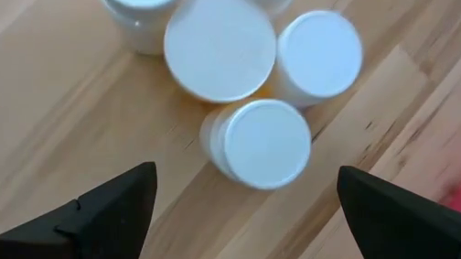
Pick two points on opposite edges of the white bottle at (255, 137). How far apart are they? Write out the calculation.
Real size ~ 3.4 cm
Edge pixels: (255, 100), (255, 187)
Size in pixels = 187 - 100 = 87 px
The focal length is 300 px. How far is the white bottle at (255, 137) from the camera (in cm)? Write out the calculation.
Depth = focal length * real size / size in pixels = 300 * 3.4 / 87 = 11.7 cm
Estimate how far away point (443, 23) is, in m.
0.210
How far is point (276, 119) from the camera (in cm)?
11.7
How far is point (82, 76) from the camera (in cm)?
16.9
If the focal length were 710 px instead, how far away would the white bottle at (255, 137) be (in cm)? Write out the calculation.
Depth = focal length * real size / size in pixels = 710 * 3.4 / 87 = 27.7 cm
